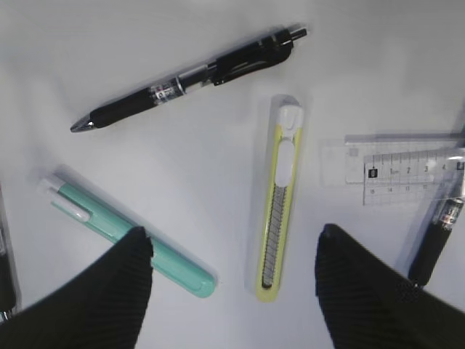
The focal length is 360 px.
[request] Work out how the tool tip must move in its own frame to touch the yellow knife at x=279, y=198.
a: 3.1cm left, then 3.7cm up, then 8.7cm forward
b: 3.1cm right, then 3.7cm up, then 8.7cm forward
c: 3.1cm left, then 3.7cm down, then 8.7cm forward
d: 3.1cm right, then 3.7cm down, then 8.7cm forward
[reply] d
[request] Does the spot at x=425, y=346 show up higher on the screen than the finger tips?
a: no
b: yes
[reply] a
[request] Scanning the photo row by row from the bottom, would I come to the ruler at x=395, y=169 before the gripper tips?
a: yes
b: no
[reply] b
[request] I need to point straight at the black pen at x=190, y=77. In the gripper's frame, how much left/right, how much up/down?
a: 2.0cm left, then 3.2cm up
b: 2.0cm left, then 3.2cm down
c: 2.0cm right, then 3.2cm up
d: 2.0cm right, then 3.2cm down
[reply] a
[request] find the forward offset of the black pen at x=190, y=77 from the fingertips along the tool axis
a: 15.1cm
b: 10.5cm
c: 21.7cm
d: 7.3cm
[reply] b
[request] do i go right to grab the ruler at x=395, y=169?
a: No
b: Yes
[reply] b
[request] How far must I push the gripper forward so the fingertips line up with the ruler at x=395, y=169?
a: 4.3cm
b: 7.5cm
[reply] b
